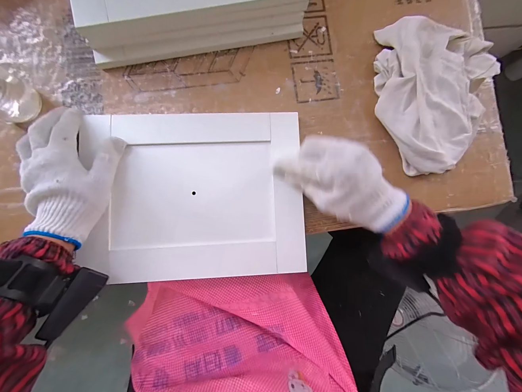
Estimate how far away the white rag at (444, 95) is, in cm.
31.1
